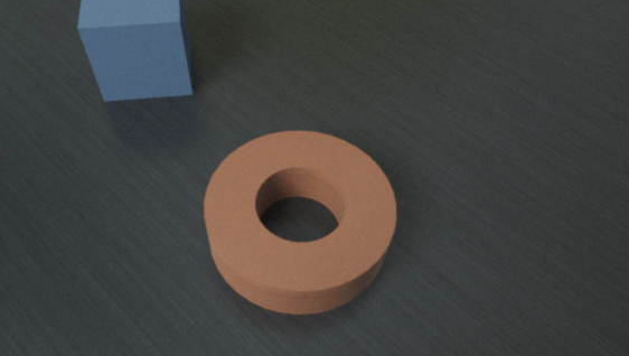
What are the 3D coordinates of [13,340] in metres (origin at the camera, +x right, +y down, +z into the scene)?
(-0.100, 0.054, 0.170)

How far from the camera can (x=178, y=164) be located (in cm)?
21.8

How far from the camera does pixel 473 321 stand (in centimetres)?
18.6

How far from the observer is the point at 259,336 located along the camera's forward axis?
0.18 metres

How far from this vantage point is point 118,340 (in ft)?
0.57

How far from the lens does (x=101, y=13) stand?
21.1 centimetres

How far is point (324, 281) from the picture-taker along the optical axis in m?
0.17

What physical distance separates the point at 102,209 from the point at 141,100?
59 mm

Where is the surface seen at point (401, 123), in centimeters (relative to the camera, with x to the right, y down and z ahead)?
(3.8, -2.4, 23.9)

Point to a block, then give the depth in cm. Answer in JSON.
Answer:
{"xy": [137, 31], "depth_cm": 21.1}

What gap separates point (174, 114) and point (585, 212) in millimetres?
175

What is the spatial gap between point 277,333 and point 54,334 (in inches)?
2.95

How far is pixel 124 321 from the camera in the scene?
177 mm

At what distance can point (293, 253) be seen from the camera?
0.17 m

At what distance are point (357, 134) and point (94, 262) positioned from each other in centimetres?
11.9
